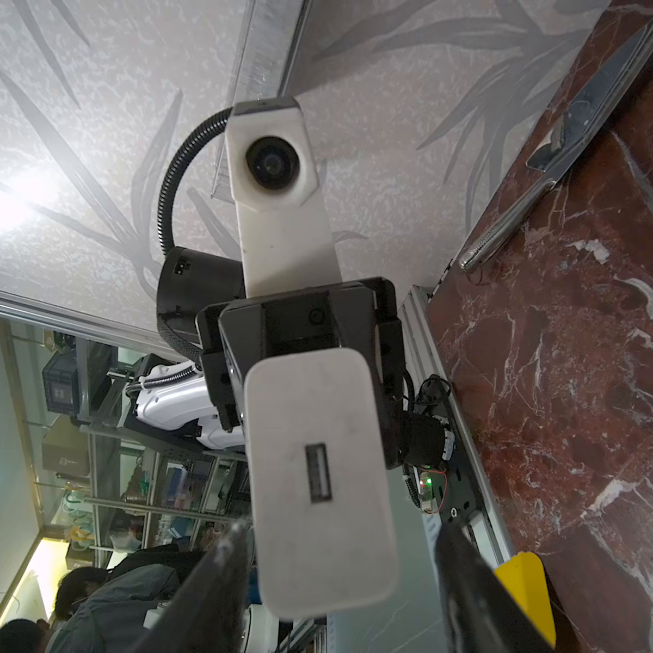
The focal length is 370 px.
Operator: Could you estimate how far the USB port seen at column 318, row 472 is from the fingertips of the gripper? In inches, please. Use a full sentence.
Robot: The straight-line distance between the gripper tips and the USB port seen at column 318, row 472 is 0.9 in.
